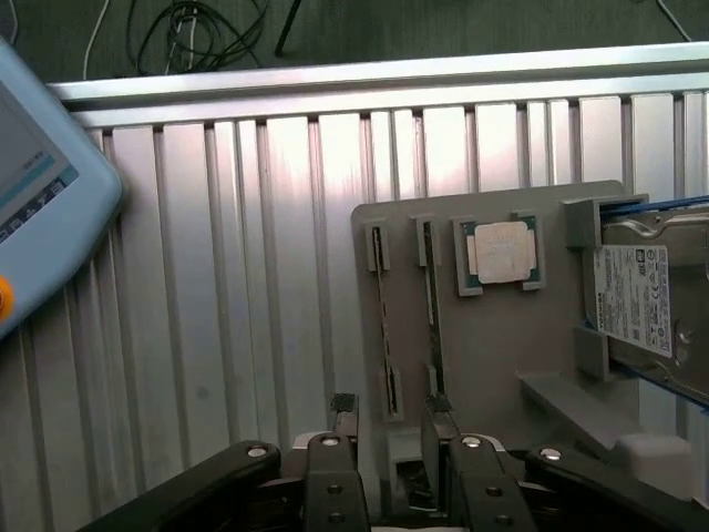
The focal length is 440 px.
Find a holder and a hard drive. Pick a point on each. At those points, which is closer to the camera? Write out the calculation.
Holder: at (486, 367), depth: about 33.3 cm
Hard drive: at (641, 300), depth: about 25.5 cm
Comparison: 25.5 < 33.3
Closer to the camera: hard drive
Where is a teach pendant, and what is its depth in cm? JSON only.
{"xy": [45, 188], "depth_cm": 30.2}
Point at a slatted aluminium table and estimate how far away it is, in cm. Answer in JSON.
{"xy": [223, 278], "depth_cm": 34.0}
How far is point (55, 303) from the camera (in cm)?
33.8
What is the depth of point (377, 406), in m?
0.34
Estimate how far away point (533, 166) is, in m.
0.33
